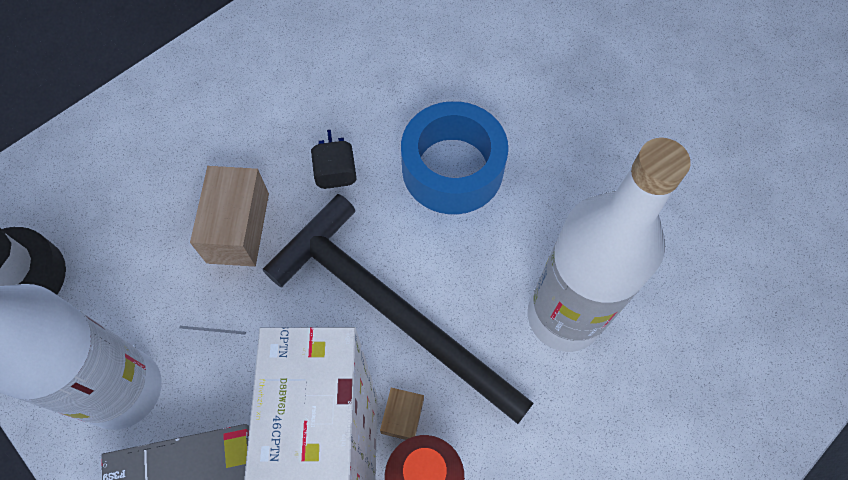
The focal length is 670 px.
Okay, the bottle seen at (x=606, y=251) versus the charger seen at (x=333, y=163): which one's closer to the camera?
The bottle.

Find which of the spot at pixel (x=577, y=256) and the hammer seen at (x=390, y=304) lies farther from the camera.
The hammer seen at (x=390, y=304).

Give me the range from the camera to the block seen at (x=230, y=216). Measure in cm. No need to be exact.
65 cm.

What's the camera depth reading for the spot at pixel (x=303, y=224) in cm? No need to be exact.
71 cm.

For this image, determine the depth of the spot at pixel (x=494, y=192). Measure in cm. No need to be exact.
71 cm.

Camera-to-spot at pixel (x=313, y=173) range in cm? No need to be exact.
71 cm.

From this vantage point, how far off is the spot at pixel (x=234, y=126) in cm? No need to be exact.
76 cm.

